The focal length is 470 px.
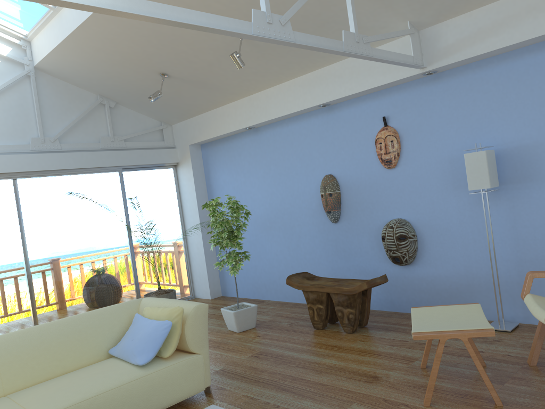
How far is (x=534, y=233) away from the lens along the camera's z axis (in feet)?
12.3

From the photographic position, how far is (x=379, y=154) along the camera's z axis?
464cm

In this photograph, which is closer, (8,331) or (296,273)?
(296,273)

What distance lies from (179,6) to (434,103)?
2.42 metres

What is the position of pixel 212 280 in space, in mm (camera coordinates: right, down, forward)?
(-853, 1081, 6727)

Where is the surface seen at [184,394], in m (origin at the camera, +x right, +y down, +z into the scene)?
(-0.58, 1.26, 3.12)

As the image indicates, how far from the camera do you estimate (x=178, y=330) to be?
10.5ft

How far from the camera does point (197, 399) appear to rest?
3291 mm

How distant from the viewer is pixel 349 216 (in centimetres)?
503

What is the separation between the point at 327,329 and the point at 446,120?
220cm

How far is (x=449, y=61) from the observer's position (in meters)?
3.88

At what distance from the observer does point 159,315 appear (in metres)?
3.32

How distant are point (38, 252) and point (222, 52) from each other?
10.3 feet

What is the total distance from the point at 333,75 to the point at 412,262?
2.01 metres

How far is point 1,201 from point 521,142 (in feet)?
17.3

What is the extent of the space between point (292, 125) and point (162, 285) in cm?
296

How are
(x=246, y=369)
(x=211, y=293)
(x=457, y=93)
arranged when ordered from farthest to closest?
(x=211, y=293) → (x=457, y=93) → (x=246, y=369)

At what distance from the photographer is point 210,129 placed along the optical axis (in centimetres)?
625

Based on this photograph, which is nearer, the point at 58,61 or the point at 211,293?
the point at 58,61

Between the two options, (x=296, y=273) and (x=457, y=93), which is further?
(x=296, y=273)

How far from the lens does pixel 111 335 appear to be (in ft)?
11.4

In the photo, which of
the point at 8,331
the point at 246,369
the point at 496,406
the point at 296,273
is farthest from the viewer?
the point at 8,331

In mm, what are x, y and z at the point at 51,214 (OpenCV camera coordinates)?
(-2639, 124, 5646)
